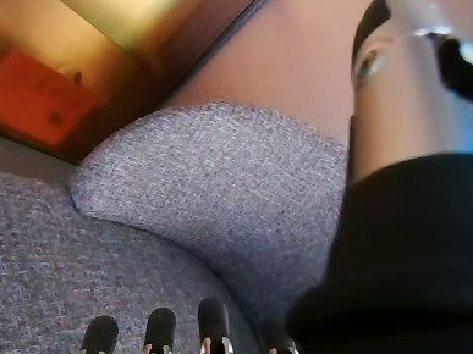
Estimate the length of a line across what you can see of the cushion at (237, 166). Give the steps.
Actual size ~ 29.9 cm
Edges: (185, 246), (273, 112)
Size in the image = sqrt((273 - 185)**2 + (246 - 112)**2) = 160 px
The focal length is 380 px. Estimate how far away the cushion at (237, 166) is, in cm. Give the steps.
Depth = focal length * actual size / size in the image = 380 * 29.9 / 160 = 71.0 cm
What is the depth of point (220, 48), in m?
1.18
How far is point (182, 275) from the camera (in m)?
0.69
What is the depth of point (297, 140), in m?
0.69
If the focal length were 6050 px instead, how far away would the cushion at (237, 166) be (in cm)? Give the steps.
Depth = focal length * actual size / size in the image = 6050 * 29.9 / 160 = 1130.6 cm
